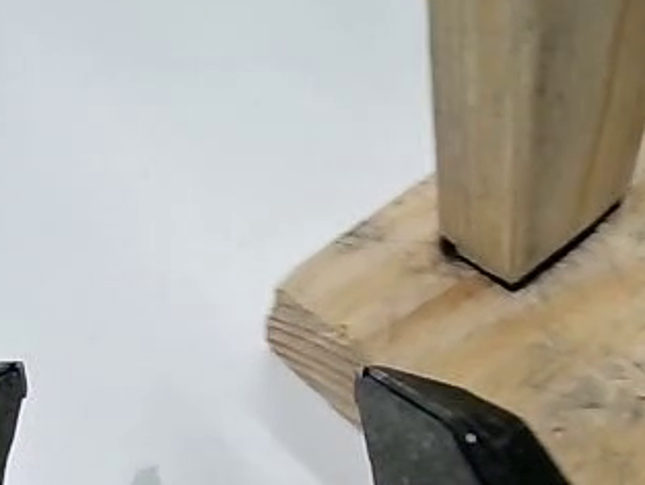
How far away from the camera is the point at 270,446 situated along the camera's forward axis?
122 millimetres

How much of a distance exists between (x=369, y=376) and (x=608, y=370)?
0.056m

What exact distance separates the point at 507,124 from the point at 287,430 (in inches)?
2.72

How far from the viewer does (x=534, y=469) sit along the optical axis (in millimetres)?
67

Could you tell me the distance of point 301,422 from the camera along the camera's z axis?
0.411ft

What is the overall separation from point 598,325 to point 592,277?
0.012 m

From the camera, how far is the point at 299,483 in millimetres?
118

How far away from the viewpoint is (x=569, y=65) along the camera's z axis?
123 mm

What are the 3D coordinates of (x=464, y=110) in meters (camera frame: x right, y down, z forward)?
(0.025, -0.023, 0.128)

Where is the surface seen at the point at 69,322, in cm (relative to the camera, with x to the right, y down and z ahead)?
(-5.8, 1.8, 13.5)

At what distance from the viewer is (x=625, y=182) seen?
0.154 m

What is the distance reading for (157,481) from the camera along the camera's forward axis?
0.375ft

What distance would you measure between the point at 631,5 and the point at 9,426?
0.126 metres

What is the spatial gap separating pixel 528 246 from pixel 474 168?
0.065ft

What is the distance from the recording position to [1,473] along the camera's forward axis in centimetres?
7.9

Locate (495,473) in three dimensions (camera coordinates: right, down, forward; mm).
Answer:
(18, 24, 65)

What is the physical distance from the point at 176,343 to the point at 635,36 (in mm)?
104

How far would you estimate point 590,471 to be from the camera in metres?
0.107
